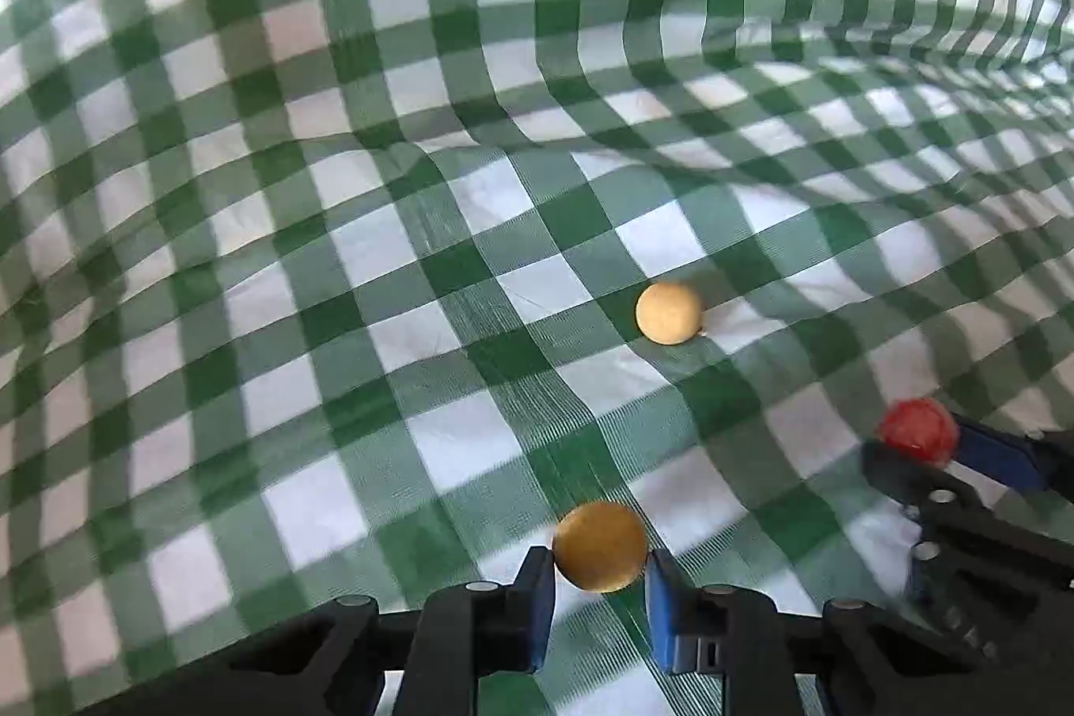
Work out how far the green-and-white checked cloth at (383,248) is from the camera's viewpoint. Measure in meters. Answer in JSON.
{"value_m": 0.253}
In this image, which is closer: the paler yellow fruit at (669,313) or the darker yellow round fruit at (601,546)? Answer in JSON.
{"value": "darker yellow round fruit"}
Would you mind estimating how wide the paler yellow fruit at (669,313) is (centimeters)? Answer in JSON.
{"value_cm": 2.7}
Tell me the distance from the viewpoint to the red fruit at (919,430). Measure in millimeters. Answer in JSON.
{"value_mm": 186}
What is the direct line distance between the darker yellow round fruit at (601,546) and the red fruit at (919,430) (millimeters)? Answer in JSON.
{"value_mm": 123}
